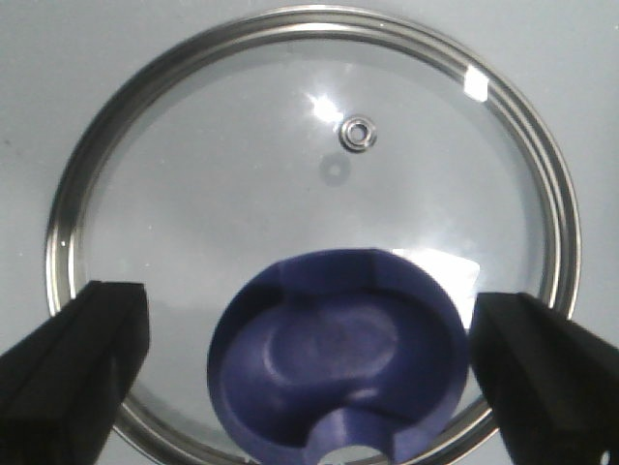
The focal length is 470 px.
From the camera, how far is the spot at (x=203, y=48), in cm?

14.5

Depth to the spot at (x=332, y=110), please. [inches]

6.1

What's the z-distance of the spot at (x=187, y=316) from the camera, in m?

0.170

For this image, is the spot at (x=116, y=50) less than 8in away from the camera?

Yep

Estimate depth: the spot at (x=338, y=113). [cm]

15.6

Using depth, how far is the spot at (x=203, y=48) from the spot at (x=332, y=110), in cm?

4.4

